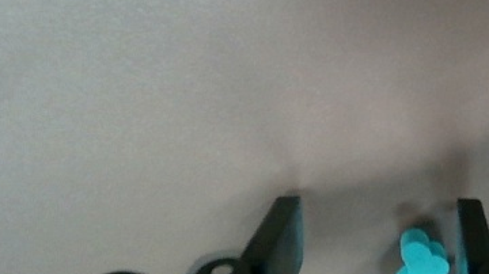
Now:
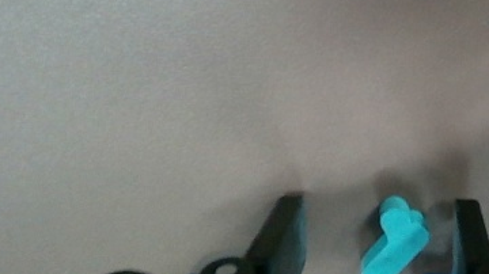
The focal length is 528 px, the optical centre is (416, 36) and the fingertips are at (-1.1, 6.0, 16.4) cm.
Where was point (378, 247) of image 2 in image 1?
out of view
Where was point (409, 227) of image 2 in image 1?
[430, 259]
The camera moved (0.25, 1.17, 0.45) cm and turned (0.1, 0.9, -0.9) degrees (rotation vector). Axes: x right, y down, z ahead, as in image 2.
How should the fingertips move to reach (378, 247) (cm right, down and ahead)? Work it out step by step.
Match in image 1: out of view, so can't triangulate
Depth by eye ~ 15.5 cm
Right of the camera = (x - centre x) * depth / focal length = (378 - 416) * 15.5 / 528 = -1.1 cm
Down from the camera = (y - centre y) * depth / focal length = (247 - 36) * 15.5 / 528 = 6.2 cm
Offset = (right, down, depth) - fingertips = (-1.1, 6.2, 15.5) - (-1.1, 6.0, 16.4) = (0.0, 0.2, -0.9) cm
If I closed now, would that point be between the fingertips? yes
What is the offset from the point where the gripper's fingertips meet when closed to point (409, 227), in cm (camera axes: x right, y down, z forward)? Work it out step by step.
Match in image 1: (430, 259)
Lens distortion: small
With the camera's turn undone = (430, 259) rotated by (-0.1, -0.9, 0.9) degrees = (418, 260)
Shift in y = 260 - 227 = 33 px
Pixels from centre = 260 - 36 = 224 px
Depth = (focal length * move down - pixels from centre * move ahead) / shift = (528 * 1.17 - 224 * 0.45) / 33 = (617.76 - 100.8) / 33 = 516.96 / 33 = 15.7 cm
Right of the camera = (x - centre x) * depth / focal length = (409 - 416) * 15.7 / 528 = -0.2 cm
Down from the camera = (y - centre y) * depth / focal length = (227 - 36) * 15.7 / 528 = 5.7 cm
Offset = (right, down, depth) - fingertips = (-0.2, 5.7, 15.7) - (-1.1, 6.0, 16.4) = (0.9, -0.3, -0.7) cm
If I closed now, would that point be between the fingertips? yes
